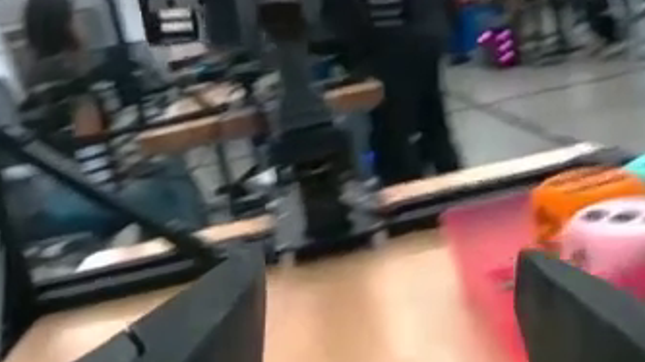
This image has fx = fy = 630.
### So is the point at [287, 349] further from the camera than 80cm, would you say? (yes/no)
no

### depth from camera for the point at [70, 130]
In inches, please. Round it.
80in

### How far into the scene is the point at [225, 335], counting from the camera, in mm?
78mm

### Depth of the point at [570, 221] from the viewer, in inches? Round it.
19in

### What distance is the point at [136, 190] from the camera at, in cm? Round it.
214cm

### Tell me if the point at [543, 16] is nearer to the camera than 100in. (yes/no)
no

